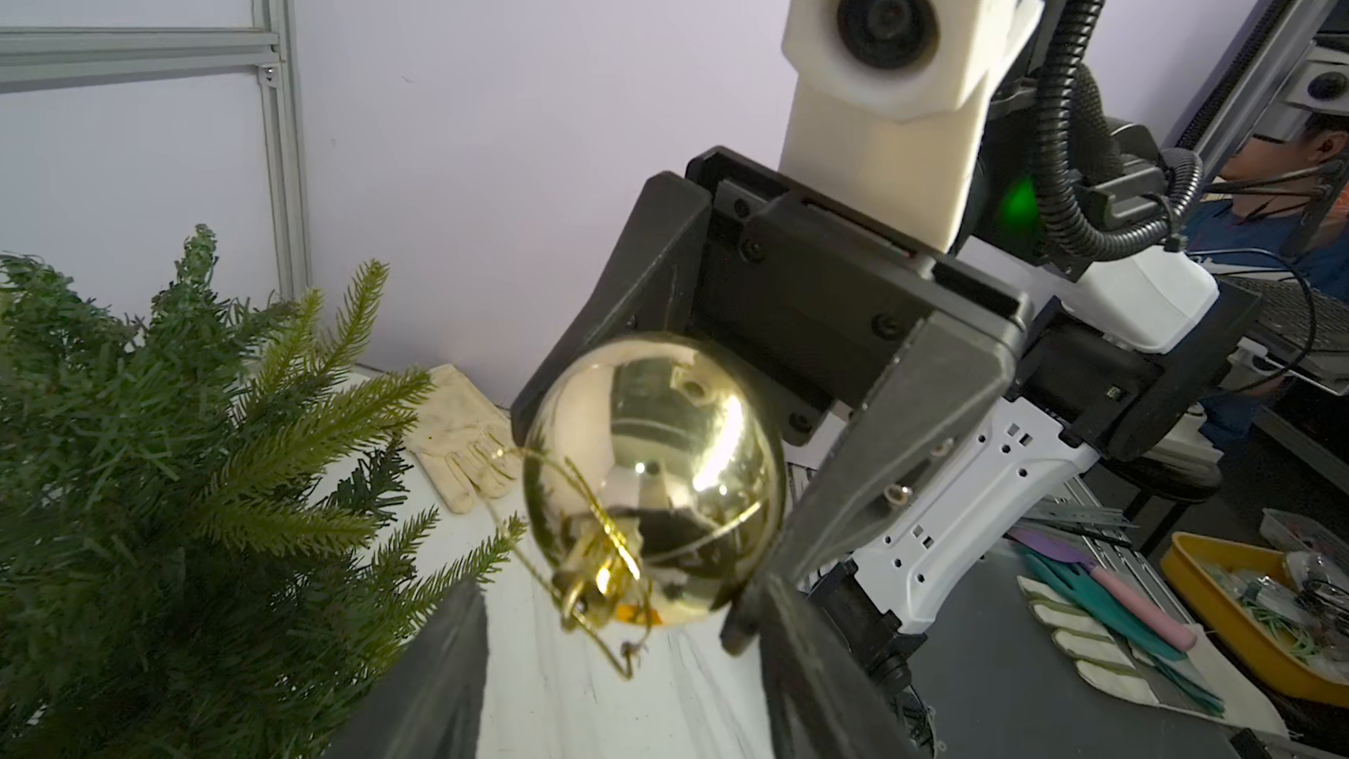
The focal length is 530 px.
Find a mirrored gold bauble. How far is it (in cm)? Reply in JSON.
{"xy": [651, 456], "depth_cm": 9.8}
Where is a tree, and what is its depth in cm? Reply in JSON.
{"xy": [114, 545], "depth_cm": 19.7}
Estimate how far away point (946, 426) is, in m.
0.11
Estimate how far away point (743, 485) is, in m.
0.10
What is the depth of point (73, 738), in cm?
24.1
